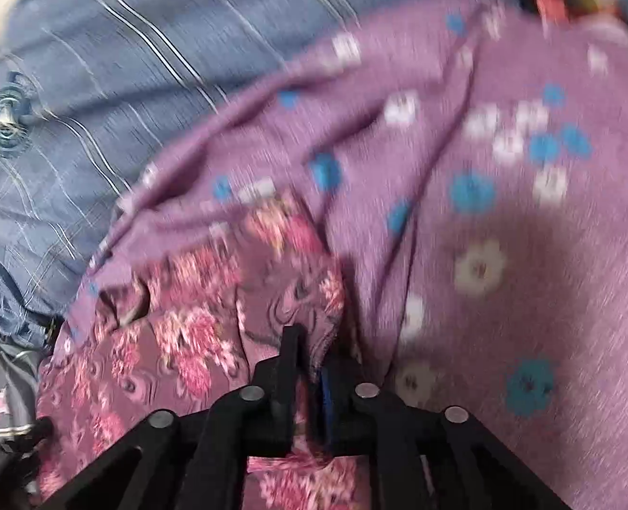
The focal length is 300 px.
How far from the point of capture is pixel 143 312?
0.216 metres

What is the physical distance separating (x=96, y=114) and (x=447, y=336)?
14.19 inches

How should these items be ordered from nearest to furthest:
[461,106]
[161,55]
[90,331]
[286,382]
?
1. [286,382]
2. [461,106]
3. [161,55]
4. [90,331]

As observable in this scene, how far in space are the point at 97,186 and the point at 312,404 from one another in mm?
335

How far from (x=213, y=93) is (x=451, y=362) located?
0.277 meters

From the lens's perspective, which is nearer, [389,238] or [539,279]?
[539,279]

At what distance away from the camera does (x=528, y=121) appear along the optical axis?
0.117m

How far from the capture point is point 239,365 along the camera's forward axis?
136 mm

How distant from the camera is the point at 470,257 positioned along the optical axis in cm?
11.3

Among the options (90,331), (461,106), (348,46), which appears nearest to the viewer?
(461,106)

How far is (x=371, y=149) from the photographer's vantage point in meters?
0.158

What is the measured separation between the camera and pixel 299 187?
17.5 centimetres

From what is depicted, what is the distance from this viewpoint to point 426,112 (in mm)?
146

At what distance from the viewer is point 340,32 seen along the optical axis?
183 millimetres

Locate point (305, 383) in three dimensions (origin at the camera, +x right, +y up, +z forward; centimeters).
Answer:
(-0.3, -4.5, 9.7)

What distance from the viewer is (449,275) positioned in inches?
4.53

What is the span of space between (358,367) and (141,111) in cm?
29.7

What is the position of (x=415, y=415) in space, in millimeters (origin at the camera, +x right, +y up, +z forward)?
(30, -45, 72)

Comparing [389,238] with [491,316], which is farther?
[389,238]

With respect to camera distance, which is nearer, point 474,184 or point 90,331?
point 474,184

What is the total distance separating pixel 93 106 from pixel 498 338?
382 mm

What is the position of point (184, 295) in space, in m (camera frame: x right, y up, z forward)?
(-0.090, -0.029, 0.191)

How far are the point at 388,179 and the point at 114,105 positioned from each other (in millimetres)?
283
